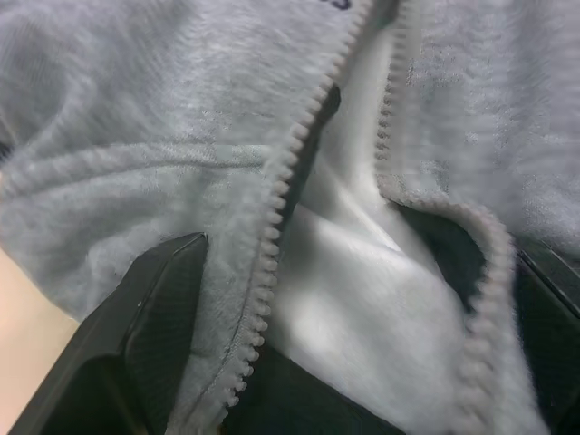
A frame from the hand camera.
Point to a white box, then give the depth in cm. no white box in this image
